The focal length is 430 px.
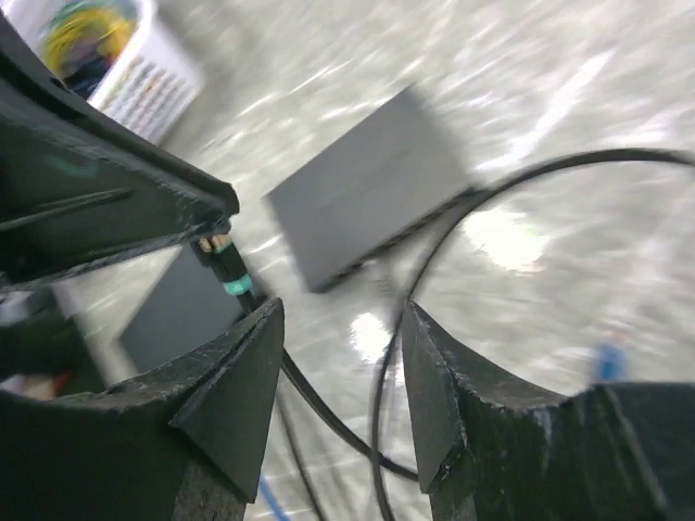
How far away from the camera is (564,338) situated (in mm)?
286

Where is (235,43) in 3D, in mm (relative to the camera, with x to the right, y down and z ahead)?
(-131, -232, 460)

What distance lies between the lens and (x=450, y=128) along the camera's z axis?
342mm

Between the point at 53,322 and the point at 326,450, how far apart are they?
36.7cm

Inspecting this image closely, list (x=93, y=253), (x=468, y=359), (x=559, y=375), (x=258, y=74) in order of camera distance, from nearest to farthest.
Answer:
(x=468, y=359) → (x=93, y=253) → (x=559, y=375) → (x=258, y=74)

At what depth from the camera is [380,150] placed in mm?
338

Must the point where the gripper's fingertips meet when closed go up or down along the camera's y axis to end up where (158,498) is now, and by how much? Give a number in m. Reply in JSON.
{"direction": "down", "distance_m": 0.018}

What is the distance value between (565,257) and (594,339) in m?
0.057

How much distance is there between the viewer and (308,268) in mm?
350

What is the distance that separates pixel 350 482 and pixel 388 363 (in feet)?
0.325

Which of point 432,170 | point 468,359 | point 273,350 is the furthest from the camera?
point 432,170

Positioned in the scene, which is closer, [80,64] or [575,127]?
[575,127]

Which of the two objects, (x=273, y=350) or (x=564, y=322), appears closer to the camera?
(x=273, y=350)

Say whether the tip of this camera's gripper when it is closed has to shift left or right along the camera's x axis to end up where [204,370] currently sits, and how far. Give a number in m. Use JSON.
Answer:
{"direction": "left", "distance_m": 0.025}

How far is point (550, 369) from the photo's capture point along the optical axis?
28.7 cm

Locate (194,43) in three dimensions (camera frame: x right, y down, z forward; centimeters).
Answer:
(-18.5, -24.7, 48.8)

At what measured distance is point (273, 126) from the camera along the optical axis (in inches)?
16.57

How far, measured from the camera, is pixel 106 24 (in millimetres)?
473

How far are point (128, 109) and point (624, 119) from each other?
0.426 metres

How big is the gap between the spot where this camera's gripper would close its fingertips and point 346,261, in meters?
0.188

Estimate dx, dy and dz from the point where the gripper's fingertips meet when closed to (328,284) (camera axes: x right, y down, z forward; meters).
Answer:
(-0.017, 0.003, 0.203)

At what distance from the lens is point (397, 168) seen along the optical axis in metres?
0.329

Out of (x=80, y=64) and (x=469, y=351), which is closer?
(x=469, y=351)

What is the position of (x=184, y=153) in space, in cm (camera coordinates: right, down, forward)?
(-18.9, -11.5, 46.9)

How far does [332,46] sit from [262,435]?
37.9cm

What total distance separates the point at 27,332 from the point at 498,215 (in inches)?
19.56

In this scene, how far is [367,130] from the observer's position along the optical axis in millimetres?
345
